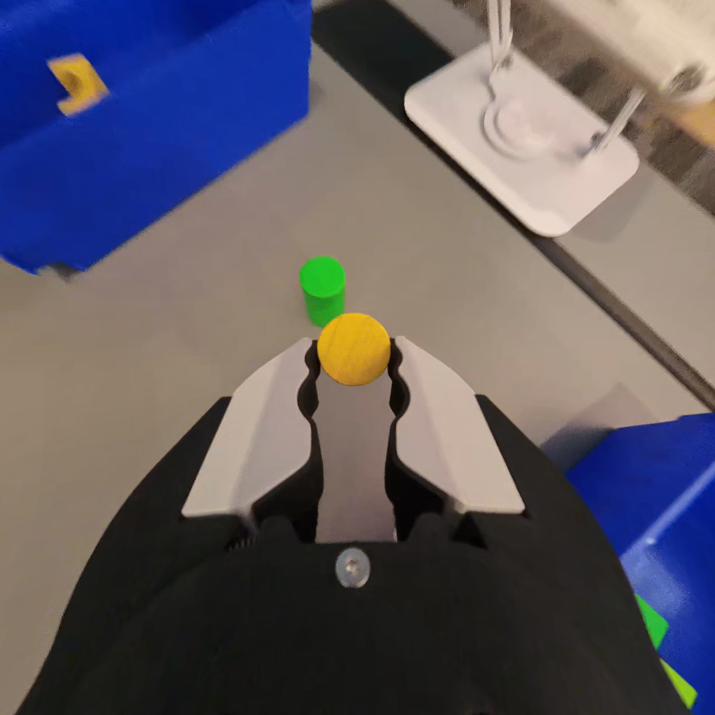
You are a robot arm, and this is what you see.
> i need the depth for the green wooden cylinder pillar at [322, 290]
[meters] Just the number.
0.201
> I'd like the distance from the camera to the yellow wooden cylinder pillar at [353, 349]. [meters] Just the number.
0.122
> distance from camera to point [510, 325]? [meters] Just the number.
0.270
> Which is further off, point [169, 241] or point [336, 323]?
point [169, 241]
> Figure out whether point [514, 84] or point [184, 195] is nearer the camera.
point [184, 195]
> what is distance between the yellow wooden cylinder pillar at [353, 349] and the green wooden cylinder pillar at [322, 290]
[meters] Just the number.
0.092
